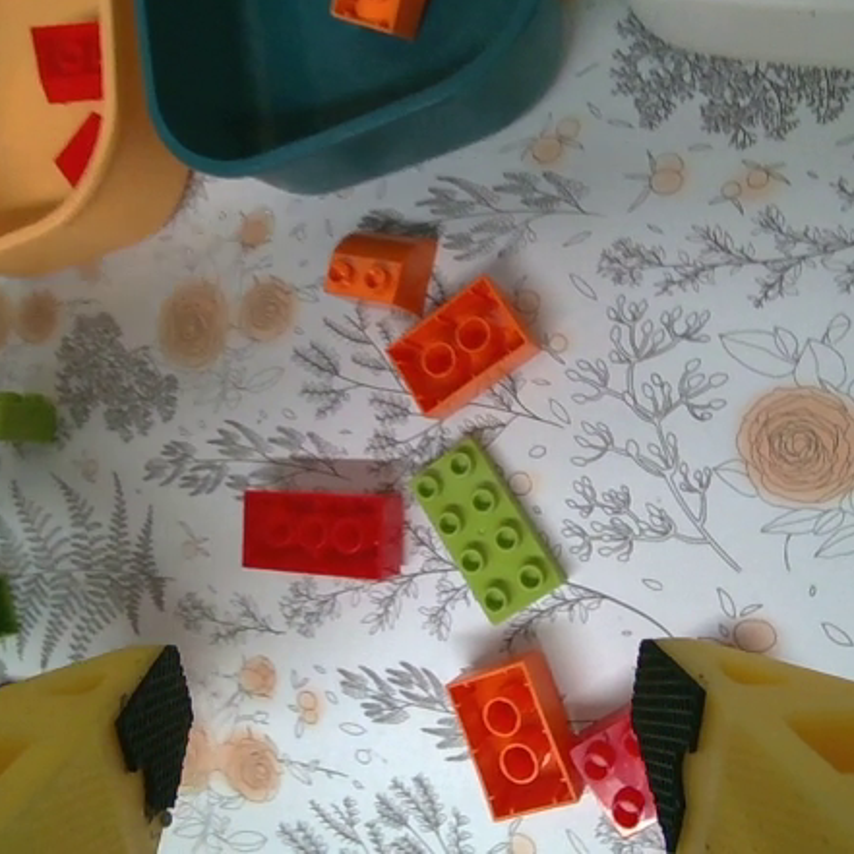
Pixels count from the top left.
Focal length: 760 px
(1) how far till the fingertips are even with the loose bricks
In cm, please.
Solution: 16.2
(2) Left or right of the claw is the loose bricks?
Solution: right
